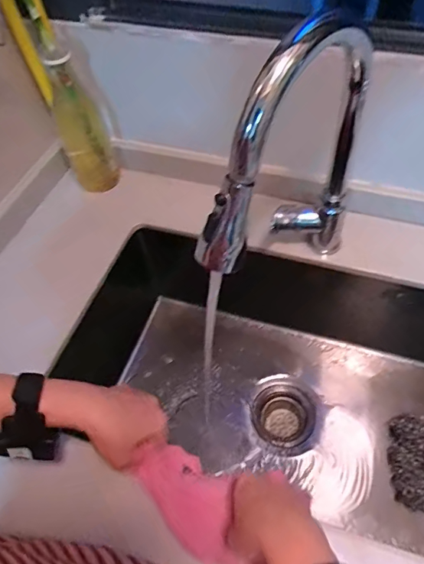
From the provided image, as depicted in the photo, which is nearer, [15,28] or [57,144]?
[15,28]

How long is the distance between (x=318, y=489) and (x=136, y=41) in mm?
711

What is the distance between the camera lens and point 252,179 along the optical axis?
0.364 metres

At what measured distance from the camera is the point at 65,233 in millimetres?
702

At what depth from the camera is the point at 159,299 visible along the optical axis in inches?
34.85

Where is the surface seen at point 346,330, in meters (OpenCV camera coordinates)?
(0.307, 0.111, 0.964)

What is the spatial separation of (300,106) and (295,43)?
0.690 ft

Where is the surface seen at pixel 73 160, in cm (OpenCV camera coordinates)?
(-24.0, -21.3, 75.2)

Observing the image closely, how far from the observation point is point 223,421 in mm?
736

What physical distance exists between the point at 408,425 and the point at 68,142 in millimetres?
726

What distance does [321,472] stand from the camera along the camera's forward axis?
679mm

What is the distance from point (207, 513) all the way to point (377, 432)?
0.384 meters

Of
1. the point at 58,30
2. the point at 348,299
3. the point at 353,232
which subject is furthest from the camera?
the point at 348,299

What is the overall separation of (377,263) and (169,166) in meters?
0.402

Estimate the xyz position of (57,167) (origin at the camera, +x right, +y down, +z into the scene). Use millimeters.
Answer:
(-269, -199, 752)

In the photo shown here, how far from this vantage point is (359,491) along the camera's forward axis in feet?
2.164

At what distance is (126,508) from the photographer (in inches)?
20.20

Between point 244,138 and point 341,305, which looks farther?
point 341,305

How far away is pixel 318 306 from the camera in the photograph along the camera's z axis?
3.211 feet

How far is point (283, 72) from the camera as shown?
1.075ft

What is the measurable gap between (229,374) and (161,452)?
11.88 inches

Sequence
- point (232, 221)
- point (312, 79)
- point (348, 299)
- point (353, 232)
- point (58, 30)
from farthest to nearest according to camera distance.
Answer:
point (348, 299) > point (353, 232) > point (58, 30) > point (312, 79) > point (232, 221)

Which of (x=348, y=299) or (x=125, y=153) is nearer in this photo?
(x=125, y=153)
